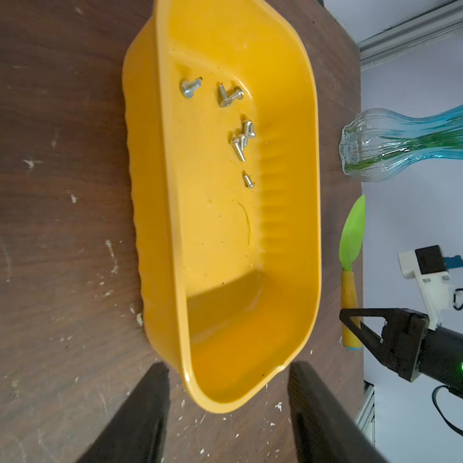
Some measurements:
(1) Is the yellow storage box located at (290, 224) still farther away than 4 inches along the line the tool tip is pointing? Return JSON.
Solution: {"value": true}
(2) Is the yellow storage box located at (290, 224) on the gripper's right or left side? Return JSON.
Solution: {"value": "right"}
